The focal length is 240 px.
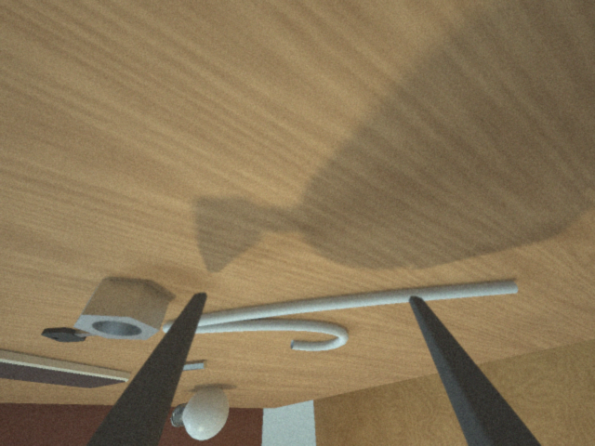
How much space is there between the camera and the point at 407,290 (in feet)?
0.422

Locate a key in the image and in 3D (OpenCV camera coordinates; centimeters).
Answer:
[66, 334], at (-15.2, 7.4, 15.5)

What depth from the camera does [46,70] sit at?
50 millimetres

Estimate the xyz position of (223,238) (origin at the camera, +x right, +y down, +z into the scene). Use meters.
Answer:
(-0.029, 0.006, 0.093)

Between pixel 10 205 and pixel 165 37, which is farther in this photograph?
pixel 10 205

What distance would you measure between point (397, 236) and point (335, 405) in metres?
0.668

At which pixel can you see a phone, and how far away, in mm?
(57,371), 205 mm

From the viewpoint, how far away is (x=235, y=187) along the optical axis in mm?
74

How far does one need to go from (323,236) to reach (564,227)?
3.80 inches

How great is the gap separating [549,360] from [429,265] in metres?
0.384

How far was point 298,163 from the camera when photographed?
69mm

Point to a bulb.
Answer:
(203, 413)

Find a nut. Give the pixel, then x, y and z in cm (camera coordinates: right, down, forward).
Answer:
(124, 308), at (-7.7, 3.8, 10.6)

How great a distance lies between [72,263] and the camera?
0.334 ft

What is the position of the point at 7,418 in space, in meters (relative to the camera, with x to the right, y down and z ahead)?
(-0.507, 0.343, 0.415)

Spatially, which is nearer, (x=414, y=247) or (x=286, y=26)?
(x=286, y=26)

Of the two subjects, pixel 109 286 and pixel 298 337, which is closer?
pixel 109 286

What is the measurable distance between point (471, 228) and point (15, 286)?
208 millimetres

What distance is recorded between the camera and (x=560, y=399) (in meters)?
0.301

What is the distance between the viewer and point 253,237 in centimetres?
9.3

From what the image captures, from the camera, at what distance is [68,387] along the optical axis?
304mm
